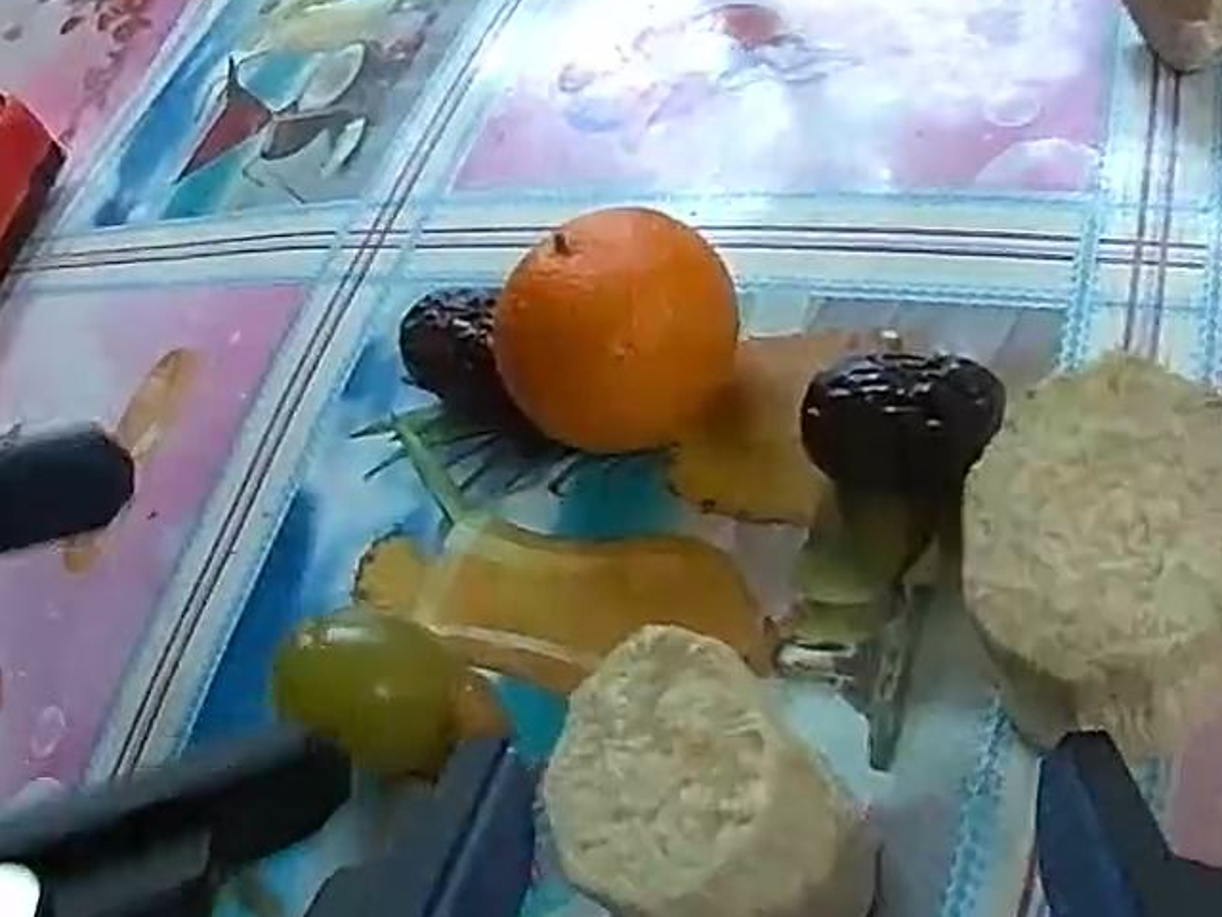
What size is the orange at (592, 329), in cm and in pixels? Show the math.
Actual size ~ 3.5 cm
Edge pixels: (493, 329), (737, 329)
Apparent size = 737 - 493 = 244 px
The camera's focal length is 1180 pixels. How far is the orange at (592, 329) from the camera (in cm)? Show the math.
Distance = focal length * actual size / apparent size = 1180 * 3.5 / 244 = 16.9 cm
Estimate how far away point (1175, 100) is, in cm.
18.2
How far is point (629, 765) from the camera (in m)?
0.114
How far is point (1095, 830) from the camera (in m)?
0.100
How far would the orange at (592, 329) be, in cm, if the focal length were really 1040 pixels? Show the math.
Distance = focal length * actual size / apparent size = 1040 * 3.5 / 244 = 14.9 cm
